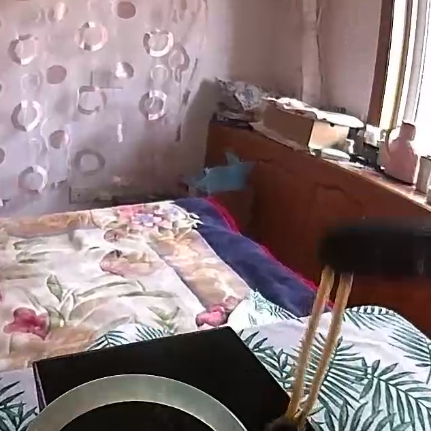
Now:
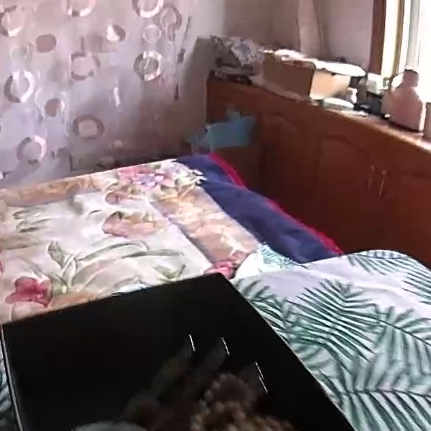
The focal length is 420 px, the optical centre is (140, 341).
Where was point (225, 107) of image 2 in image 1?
[224, 151]
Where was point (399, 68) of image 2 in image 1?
[397, 121]
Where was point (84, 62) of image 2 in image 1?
[92, 96]
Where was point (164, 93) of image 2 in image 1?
[166, 133]
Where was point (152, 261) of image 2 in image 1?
[147, 301]
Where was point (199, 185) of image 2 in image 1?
[196, 229]
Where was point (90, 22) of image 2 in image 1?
[101, 57]
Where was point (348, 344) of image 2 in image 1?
[337, 394]
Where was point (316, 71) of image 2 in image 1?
[317, 121]
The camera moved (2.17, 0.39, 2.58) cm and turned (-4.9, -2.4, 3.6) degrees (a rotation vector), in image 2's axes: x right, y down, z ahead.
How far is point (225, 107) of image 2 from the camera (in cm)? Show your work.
In image 1: (224, 151)
Lens distortion: too large to triangulate
Estimated depth: about 182.1 cm
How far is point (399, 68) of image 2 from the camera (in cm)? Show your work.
In image 1: (397, 121)
Lens distortion: too large to triangulate
Estimated depth: about 130.6 cm
